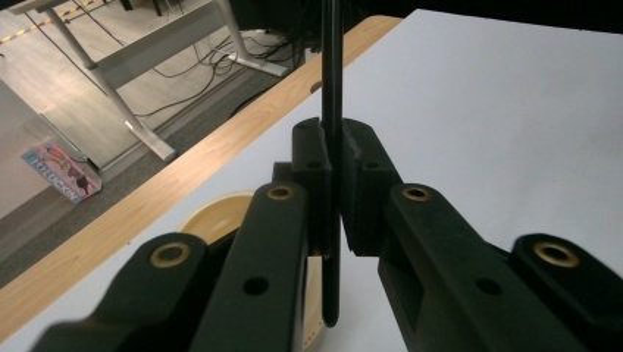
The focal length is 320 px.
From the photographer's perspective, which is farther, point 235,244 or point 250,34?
point 250,34

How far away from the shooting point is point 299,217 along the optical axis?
72 mm

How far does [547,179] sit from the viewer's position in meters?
0.295

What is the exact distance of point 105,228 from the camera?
0.403m

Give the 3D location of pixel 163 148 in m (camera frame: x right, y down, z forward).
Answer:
(-0.738, -0.137, 1.592)

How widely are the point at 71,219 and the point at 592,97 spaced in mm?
1800

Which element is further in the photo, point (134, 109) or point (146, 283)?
point (134, 109)

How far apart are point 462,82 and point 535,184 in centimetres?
17.8

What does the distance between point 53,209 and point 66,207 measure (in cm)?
6.6

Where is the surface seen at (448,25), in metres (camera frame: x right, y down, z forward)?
(0.226, -0.248, 0.520)

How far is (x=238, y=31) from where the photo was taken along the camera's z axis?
1954mm

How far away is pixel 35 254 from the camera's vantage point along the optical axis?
133.3 centimetres

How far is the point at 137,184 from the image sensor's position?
1.519 m

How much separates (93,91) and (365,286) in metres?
2.767

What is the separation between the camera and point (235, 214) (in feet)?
0.761

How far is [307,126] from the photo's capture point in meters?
0.113

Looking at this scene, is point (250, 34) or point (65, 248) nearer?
point (65, 248)

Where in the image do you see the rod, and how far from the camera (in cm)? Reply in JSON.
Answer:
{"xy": [331, 66], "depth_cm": 10.2}
